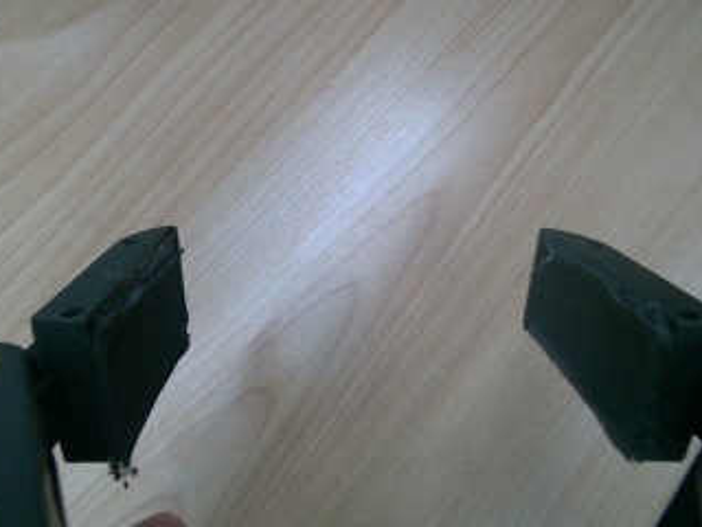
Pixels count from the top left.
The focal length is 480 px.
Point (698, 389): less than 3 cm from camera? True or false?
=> false
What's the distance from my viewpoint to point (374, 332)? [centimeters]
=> 14.0 cm
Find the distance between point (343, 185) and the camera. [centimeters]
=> 15.3 cm
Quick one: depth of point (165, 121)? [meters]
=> 0.160 m
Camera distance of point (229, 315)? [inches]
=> 5.5 in
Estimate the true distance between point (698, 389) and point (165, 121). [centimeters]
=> 16.0 cm
